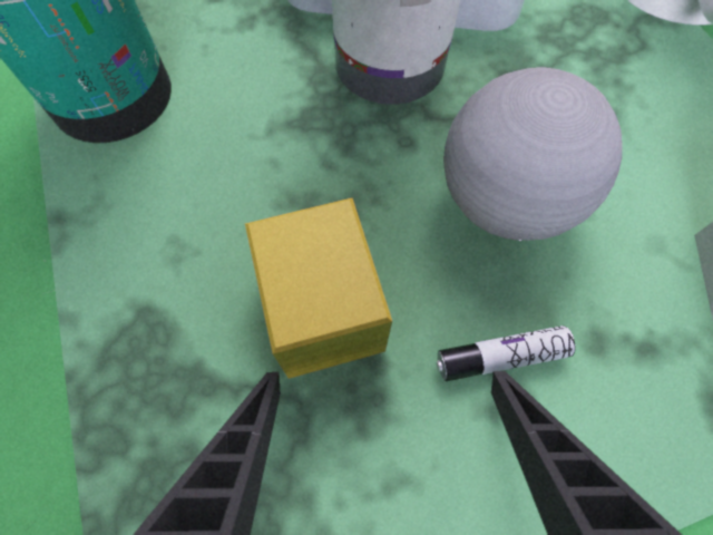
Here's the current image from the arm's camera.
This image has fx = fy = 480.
1. distance from camera to the block at pixel (319, 288)?
1) 5.4 inches
2) 11.0 inches
1
2. Quick one: depth of pixel (568, 180)?
1) 11.1 inches
2) 5.5 inches
2
3. Estimate the camera's range to the battery at pixel (505, 353).
1) 8.7 inches
2) 6.1 inches
2
4. Estimate depth: pixel (38, 358).
1) 13.0 inches
2) 6.6 inches
2
